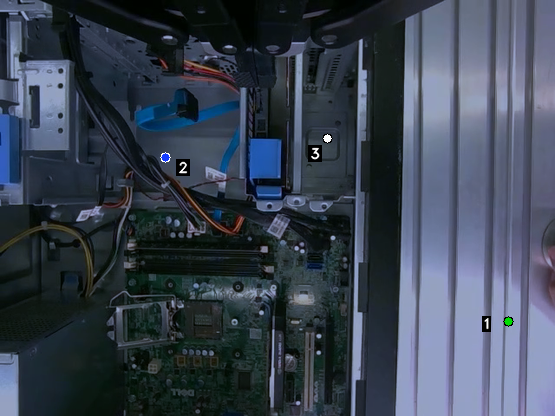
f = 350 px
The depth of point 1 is 38.2 centimeters.
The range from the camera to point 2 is 39.5 centimeters.
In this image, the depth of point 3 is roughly 37.9 centimeters.
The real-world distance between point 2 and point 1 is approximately 43.0 centimeters.
